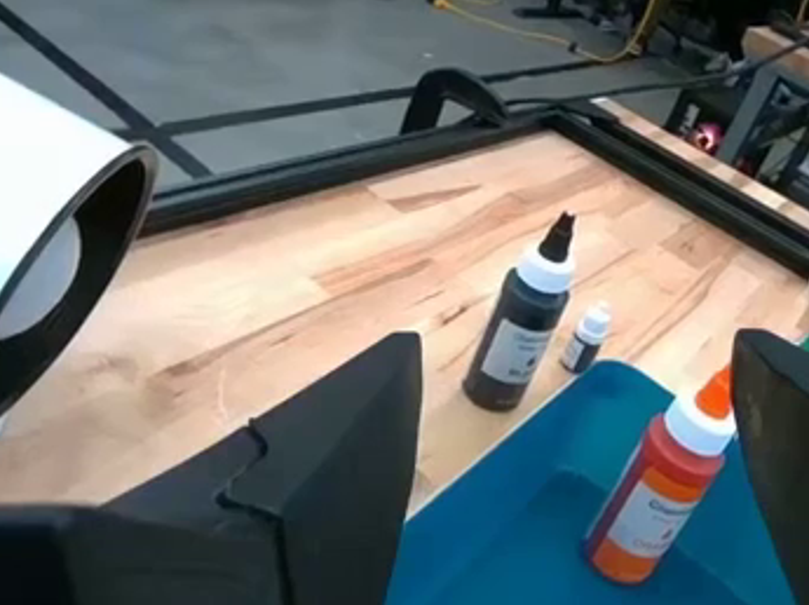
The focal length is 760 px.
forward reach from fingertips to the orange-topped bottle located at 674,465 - 163 mm
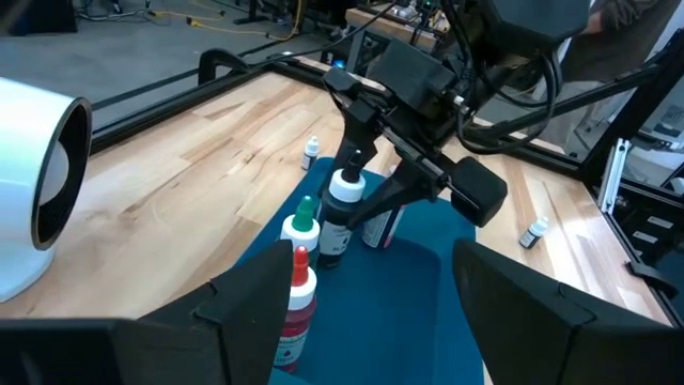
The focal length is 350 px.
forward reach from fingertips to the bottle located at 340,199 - 175 mm
